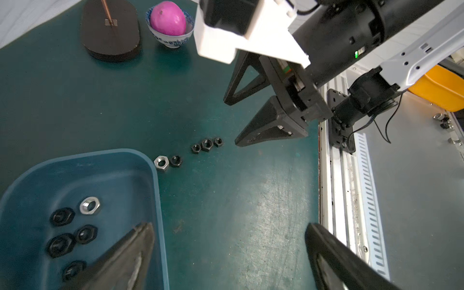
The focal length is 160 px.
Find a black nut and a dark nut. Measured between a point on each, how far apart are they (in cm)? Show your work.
Black nut: pixel (60, 246), depth ~ 21.5 cm
Dark nut: pixel (86, 233), depth ~ 22.8 cm
Offset in the image plane ~ 2.5 cm
Depth offset = 22.8 - 21.5 = 1.3 cm
Straight-line distance = sqrt(offset in the image plane**2 + depth offset**2) = sqrt(2.5**2 + 1.3**2) = 2.8 cm
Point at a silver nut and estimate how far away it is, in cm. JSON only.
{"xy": [162, 161], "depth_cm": 30.0}
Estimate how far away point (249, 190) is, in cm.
31.8
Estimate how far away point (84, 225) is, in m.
0.23
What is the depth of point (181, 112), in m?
0.35
